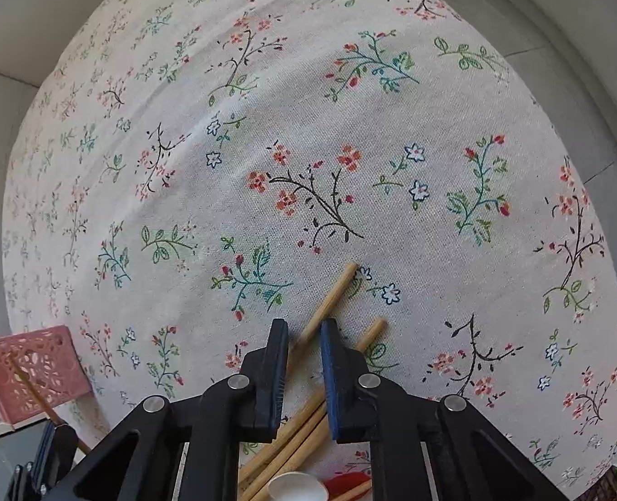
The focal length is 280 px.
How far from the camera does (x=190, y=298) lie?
145mm

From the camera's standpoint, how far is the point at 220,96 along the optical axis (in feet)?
0.47

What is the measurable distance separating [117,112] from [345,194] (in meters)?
0.20

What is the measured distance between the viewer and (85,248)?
0.17 m

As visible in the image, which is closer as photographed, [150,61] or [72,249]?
[150,61]

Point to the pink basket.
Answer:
[34,373]

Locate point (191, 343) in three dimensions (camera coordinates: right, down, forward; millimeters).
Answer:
(-68, 54, 146)

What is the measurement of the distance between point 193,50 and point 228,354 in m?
0.21

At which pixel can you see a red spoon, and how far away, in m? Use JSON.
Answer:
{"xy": [348, 482], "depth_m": 0.122}

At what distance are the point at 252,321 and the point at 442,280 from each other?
93 millimetres

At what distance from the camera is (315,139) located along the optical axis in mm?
126

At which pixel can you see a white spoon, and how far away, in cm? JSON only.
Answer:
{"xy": [298, 491], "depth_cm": 11.3}

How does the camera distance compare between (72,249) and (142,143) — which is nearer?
(142,143)

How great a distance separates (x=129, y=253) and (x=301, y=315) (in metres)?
0.12

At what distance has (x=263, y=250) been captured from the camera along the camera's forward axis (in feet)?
0.44

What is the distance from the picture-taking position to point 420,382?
11.6 centimetres

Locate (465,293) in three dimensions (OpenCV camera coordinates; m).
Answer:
(0.071, 0.019, 0.111)

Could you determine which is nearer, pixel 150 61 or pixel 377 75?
pixel 377 75

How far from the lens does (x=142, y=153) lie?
15.9 cm

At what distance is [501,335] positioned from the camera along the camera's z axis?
0.11 m
